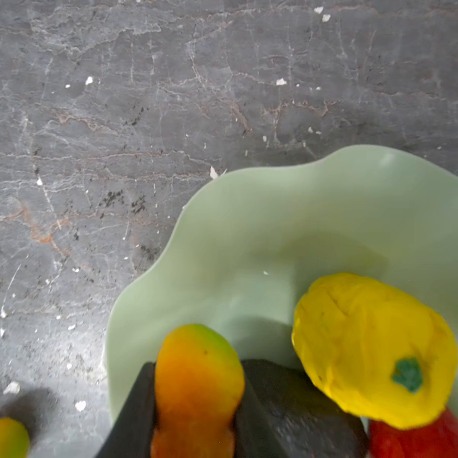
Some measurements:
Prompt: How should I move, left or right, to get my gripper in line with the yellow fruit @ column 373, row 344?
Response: right

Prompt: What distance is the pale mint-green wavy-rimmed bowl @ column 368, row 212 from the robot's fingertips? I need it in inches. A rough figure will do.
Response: 5 inches

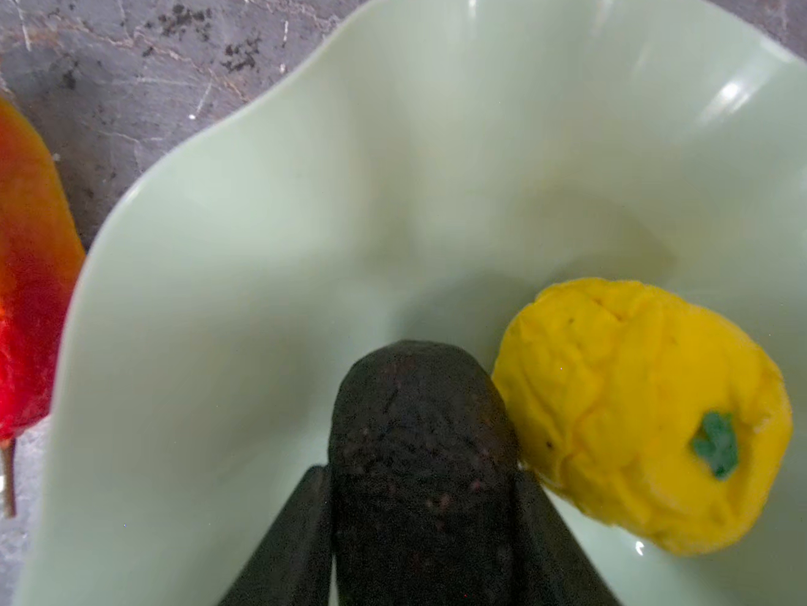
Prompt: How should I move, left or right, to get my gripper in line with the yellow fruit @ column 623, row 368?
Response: right

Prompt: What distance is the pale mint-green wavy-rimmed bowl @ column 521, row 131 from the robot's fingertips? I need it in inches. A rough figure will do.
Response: 3 inches

